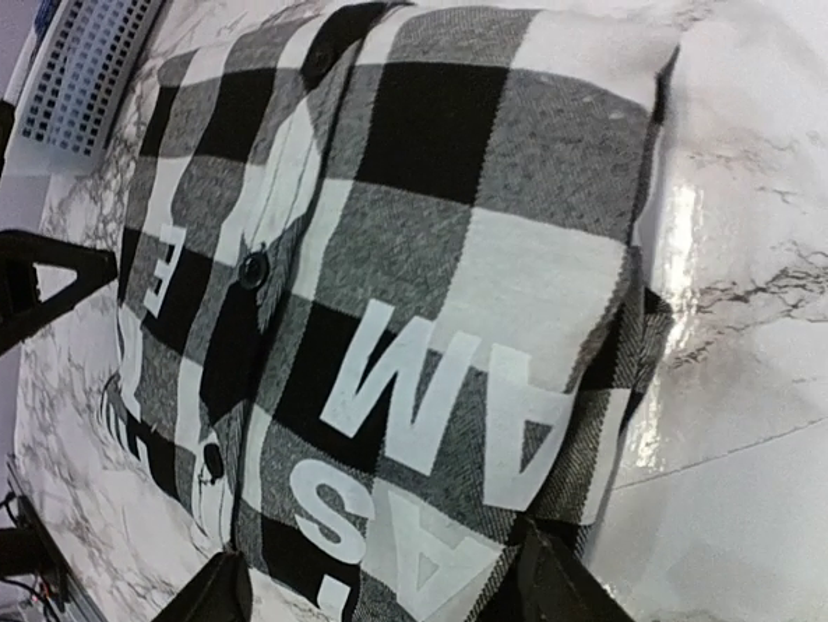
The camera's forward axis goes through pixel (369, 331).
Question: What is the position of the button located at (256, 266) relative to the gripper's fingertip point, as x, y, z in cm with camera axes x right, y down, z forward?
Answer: (-3.6, -7.2, 5.2)

